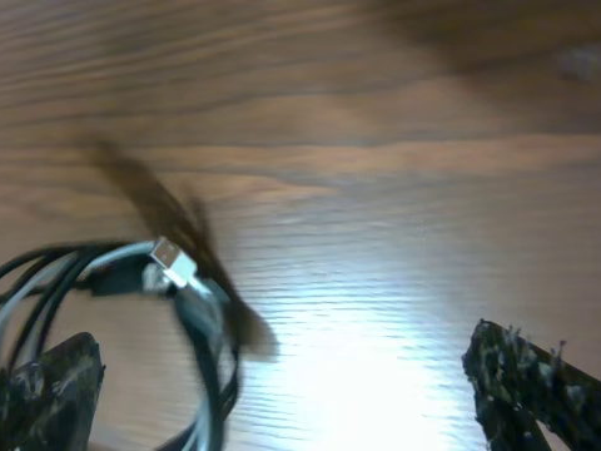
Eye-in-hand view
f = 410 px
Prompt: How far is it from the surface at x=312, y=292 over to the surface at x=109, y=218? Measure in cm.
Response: Around 13.3 centimeters, point to point.

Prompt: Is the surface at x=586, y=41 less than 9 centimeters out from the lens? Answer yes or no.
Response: no

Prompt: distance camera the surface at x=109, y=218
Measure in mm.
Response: That's 243 millimeters.

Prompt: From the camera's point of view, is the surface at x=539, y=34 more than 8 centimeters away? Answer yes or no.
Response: yes

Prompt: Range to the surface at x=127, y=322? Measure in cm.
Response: Approximately 25.4 centimeters.

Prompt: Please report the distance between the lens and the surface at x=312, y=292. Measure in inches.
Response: Looks like 8.6 inches.

